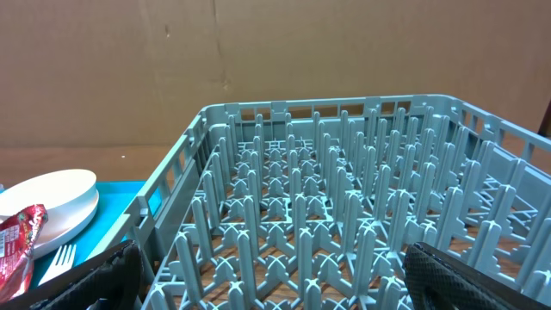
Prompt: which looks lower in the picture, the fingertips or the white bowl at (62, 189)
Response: the fingertips

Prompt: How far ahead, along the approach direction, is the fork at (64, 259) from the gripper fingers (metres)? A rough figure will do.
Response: 0.17

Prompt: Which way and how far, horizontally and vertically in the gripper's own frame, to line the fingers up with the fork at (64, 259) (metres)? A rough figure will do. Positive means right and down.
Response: (-0.25, 0.18)

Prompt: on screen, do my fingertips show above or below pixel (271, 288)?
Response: above

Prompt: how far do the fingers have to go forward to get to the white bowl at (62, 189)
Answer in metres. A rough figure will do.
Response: 0.27

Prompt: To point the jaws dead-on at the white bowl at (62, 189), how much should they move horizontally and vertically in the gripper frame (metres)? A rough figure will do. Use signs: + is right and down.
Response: (-0.31, 0.15)

